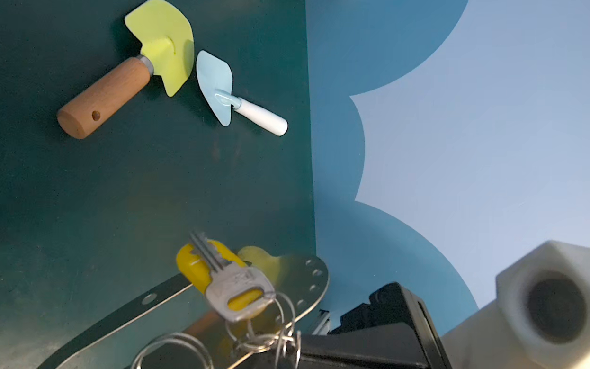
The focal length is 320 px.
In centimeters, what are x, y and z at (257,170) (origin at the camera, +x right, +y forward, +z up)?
(-5.7, 46.0, 1.7)

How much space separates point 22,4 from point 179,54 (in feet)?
0.414

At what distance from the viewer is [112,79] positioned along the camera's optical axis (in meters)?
0.231

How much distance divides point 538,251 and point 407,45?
0.615 metres

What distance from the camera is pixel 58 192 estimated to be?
0.208m

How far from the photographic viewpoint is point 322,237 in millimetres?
725

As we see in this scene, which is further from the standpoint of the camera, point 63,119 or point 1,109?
point 63,119

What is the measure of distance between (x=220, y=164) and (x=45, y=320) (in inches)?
8.80

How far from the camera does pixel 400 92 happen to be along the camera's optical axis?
0.658m

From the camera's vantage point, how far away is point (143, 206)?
0.274 metres

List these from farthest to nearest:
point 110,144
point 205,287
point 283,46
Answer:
point 283,46 > point 110,144 > point 205,287

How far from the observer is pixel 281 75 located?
0.544 metres

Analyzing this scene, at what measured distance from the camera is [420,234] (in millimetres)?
658

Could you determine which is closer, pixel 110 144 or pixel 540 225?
pixel 110 144

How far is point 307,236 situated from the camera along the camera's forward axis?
634 mm

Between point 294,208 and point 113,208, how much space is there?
14.41 inches

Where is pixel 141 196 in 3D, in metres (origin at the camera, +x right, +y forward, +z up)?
(-0.137, 0.273, -0.011)

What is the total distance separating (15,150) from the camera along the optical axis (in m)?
0.187

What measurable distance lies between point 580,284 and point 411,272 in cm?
59.9

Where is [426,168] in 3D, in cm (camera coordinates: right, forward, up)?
(25.5, 64.8, 2.6)

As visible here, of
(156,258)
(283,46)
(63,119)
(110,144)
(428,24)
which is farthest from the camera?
(428,24)

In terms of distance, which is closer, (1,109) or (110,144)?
(1,109)

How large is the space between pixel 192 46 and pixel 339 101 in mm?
421
